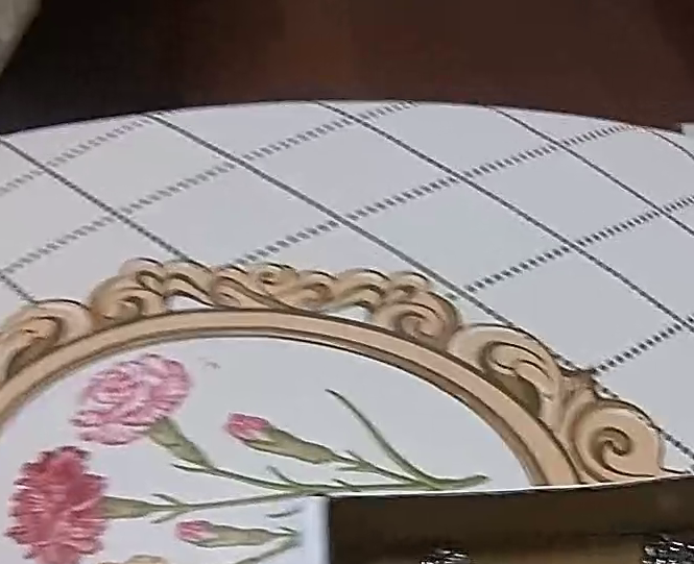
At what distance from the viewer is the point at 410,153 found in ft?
1.041

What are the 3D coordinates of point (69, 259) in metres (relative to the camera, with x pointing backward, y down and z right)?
(-0.282, -0.016, -0.129)

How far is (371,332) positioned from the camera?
10.26 inches

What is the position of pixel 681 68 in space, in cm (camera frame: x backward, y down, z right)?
(-113.7, -47.8, 65.8)

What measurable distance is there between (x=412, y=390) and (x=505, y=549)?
2.82 inches

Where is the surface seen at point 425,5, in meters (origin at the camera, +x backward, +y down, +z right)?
(-1.171, -0.552, 0.142)

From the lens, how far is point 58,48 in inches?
43.42

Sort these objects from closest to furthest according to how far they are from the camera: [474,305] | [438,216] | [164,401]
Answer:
[164,401]
[474,305]
[438,216]

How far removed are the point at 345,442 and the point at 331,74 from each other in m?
0.902

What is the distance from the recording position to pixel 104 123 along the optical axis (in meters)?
0.332

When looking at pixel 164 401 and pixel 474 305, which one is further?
pixel 474 305

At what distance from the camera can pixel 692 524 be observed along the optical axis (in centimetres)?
20.4

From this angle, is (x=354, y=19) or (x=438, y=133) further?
(x=354, y=19)

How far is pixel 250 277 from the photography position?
0.275 meters

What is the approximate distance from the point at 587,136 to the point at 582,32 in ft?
3.259

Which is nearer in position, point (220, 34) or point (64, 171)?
point (64, 171)

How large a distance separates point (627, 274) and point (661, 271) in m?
0.020

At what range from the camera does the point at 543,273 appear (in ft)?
0.917

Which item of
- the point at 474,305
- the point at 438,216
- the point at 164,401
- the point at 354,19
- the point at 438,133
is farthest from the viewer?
the point at 354,19

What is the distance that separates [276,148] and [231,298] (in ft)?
0.295

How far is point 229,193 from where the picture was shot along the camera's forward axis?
301mm

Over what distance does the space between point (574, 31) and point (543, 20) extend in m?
0.065

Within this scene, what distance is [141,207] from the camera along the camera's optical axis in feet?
0.975
